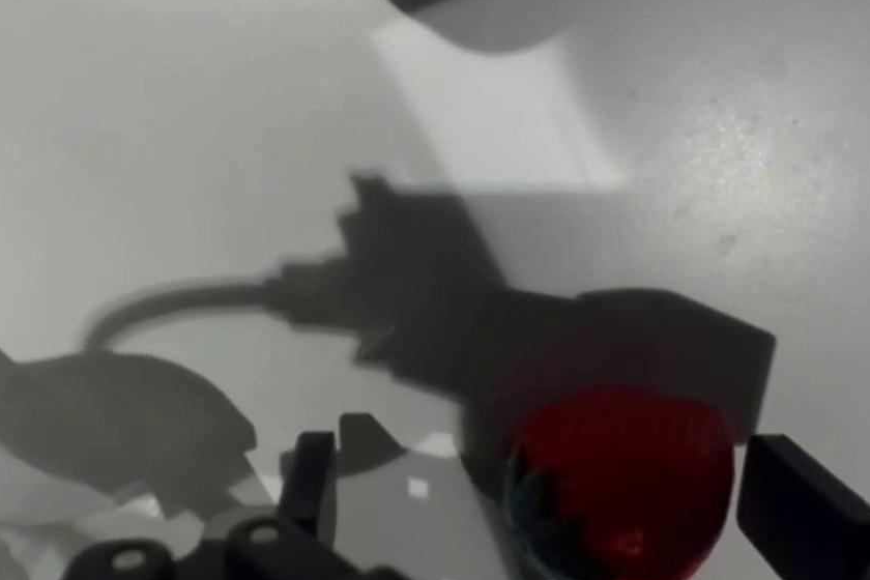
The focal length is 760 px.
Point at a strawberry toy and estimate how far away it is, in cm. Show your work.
Position in the image: (643, 475)
Endpoints: (506, 472), (724, 523)
Size in the image = sqrt((724 - 506)^2 + (523 - 472)^2) = 224 px
Real size ≈ 4.3 cm
Distance = focal length * real size / size in the image = 760 * 4.3 / 224 = 14.6 cm
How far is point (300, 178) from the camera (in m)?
0.162
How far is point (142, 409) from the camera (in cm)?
18.5
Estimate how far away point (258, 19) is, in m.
0.150
